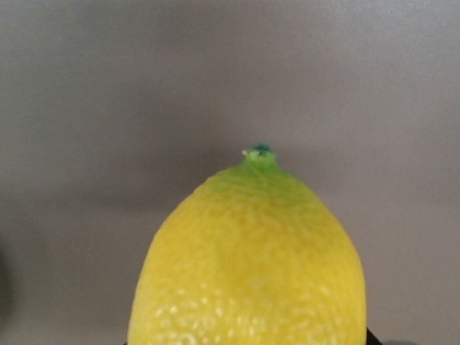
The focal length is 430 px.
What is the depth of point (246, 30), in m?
0.27
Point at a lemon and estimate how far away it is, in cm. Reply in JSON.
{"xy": [248, 318], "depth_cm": 8.6}
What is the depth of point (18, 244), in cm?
33.1
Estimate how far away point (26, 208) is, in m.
0.32
